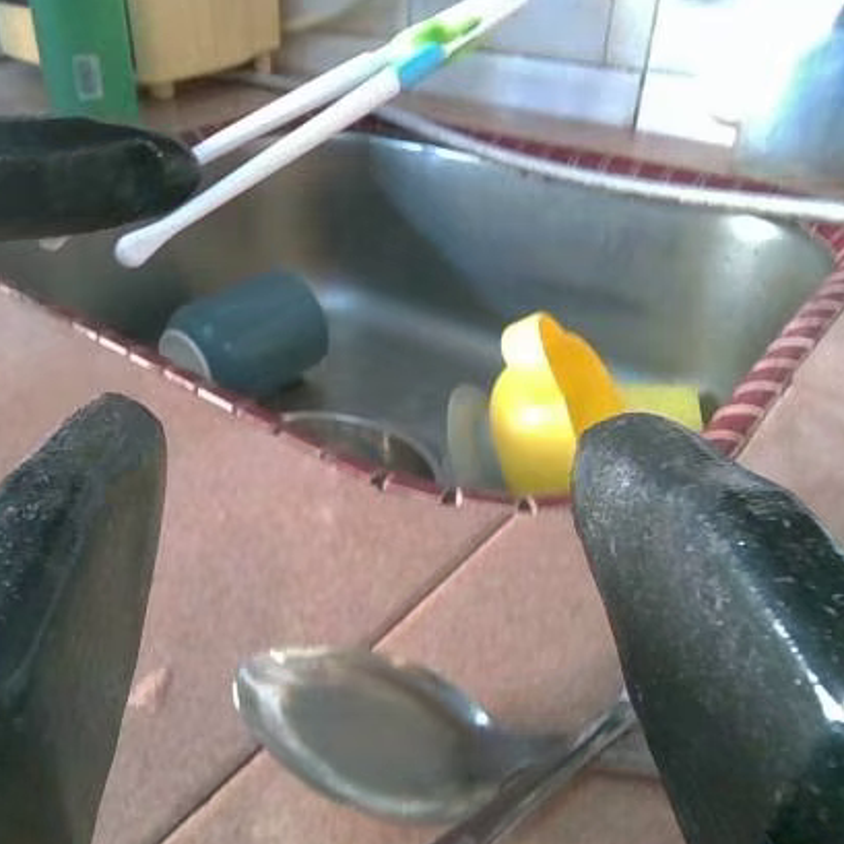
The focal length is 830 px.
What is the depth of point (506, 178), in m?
0.538
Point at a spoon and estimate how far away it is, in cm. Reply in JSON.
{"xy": [382, 735], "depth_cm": 16.6}
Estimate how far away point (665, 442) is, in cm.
8.7
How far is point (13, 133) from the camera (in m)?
0.201
